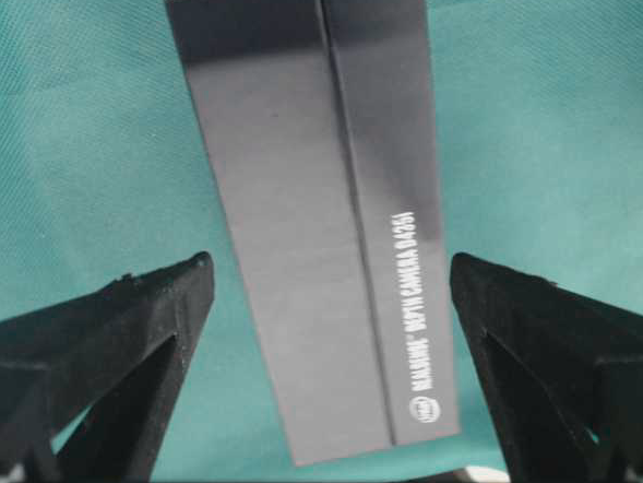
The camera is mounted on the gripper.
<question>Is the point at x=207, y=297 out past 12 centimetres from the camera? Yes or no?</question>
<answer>yes</answer>
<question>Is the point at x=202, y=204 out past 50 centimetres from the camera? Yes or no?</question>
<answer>no</answer>
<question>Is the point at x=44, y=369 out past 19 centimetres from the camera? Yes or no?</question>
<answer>no</answer>
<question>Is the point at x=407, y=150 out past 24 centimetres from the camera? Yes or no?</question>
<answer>no</answer>
